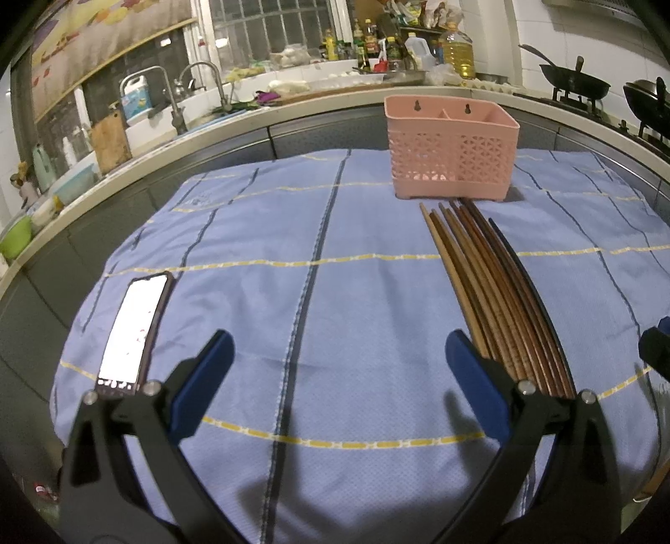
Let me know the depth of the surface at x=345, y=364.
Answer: 163mm
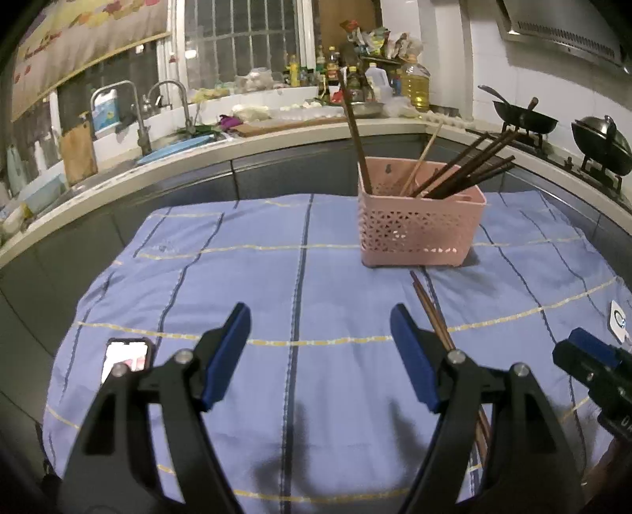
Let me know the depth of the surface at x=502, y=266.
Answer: 299mm
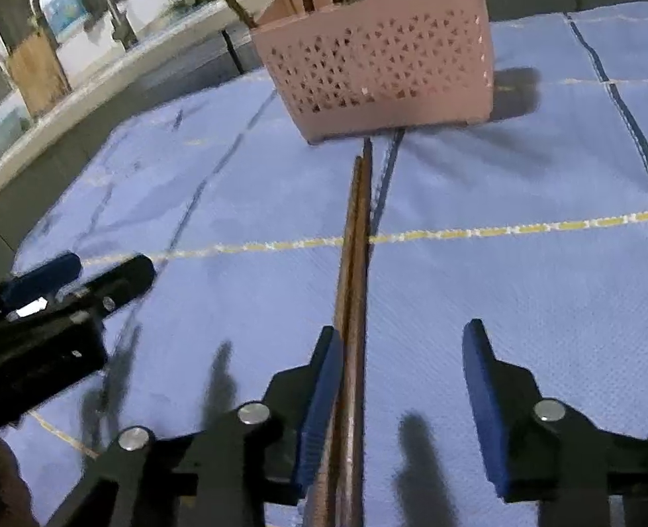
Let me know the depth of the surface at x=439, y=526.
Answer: 125mm
